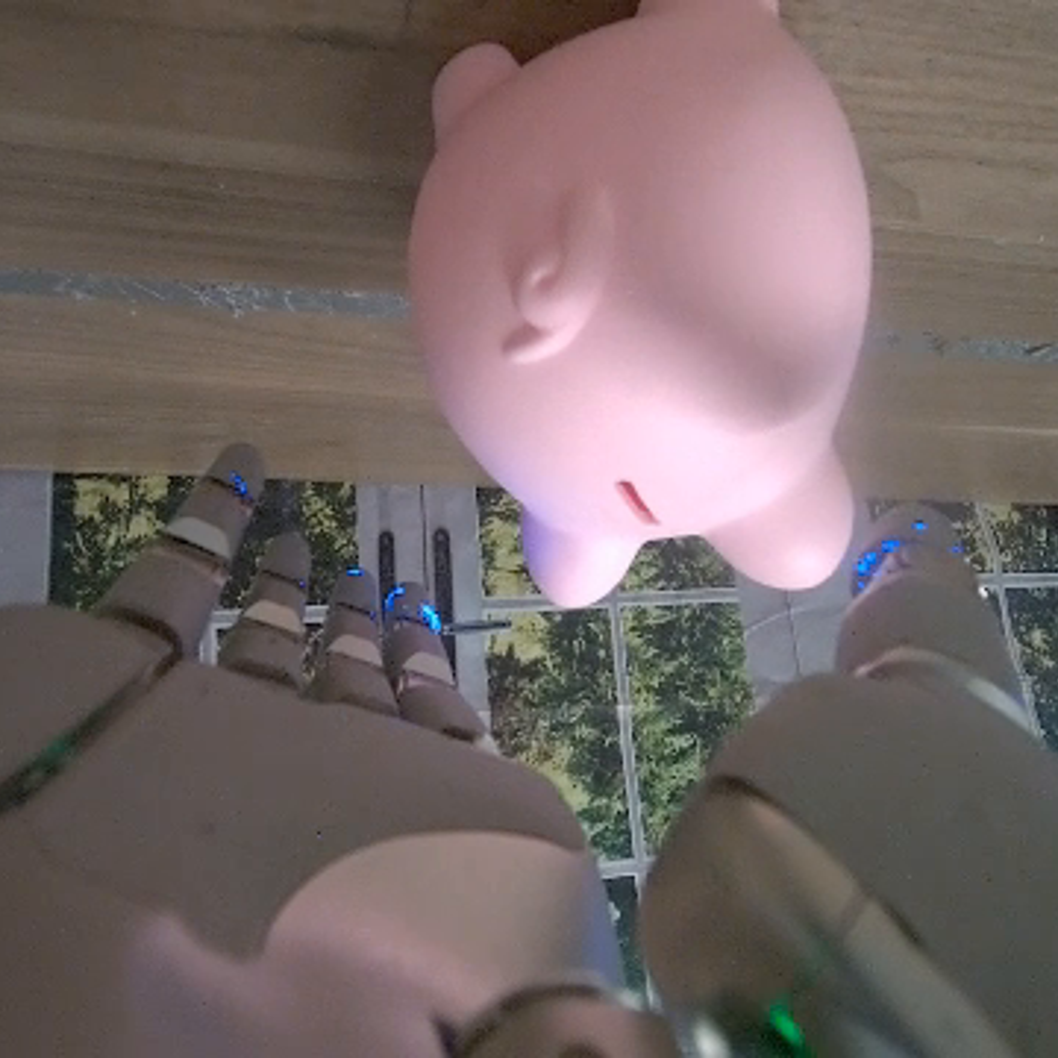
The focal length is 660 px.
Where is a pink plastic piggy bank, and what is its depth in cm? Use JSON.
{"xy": [656, 280], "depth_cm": 12.8}
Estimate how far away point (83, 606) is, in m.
0.496
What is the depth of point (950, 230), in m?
0.249
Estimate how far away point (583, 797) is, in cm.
52.5
